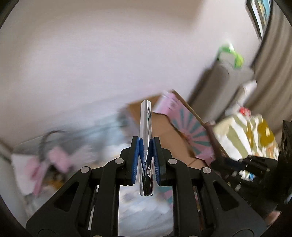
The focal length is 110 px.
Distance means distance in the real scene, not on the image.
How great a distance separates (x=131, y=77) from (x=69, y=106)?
0.183m

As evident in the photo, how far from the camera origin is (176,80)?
0.392 m

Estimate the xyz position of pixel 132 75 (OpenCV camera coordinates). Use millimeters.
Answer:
(-32, -113, 284)

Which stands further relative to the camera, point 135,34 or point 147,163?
point 135,34

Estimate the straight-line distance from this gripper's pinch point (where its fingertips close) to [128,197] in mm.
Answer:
167

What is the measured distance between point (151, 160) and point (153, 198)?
0.606 feet

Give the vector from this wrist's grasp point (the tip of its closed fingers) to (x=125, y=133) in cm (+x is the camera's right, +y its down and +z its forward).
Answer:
(-5.9, 1.5, 21.7)

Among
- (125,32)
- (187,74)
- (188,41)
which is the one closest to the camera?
(125,32)

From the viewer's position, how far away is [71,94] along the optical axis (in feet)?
0.724

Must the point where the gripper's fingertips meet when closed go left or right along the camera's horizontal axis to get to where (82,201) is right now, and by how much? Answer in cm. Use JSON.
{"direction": "left", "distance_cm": 3.5}

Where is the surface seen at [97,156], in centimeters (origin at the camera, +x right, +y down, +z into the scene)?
(-12.6, 10.6, 27.0)

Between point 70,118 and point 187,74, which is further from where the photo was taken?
point 187,74

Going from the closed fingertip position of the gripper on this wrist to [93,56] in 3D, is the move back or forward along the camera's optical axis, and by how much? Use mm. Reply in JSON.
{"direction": "forward", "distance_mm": 57}

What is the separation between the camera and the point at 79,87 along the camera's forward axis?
223 mm

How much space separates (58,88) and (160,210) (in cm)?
36.2

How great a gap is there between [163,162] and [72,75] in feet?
0.772

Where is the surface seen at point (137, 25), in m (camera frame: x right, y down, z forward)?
(-0.015, -0.192, 0.176)

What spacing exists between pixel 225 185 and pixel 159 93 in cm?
37.0

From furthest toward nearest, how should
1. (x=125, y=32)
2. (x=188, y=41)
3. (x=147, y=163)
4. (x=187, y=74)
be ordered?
1. (x=187, y=74)
2. (x=188, y=41)
3. (x=125, y=32)
4. (x=147, y=163)

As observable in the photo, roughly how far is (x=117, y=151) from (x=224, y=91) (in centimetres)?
54.0

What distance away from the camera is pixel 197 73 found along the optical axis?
1.382ft

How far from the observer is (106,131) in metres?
0.331

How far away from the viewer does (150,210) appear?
18.9cm

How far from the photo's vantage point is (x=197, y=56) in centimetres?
34.1

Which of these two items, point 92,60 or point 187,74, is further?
point 187,74

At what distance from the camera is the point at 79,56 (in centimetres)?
16.7

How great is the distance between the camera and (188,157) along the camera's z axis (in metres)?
0.301
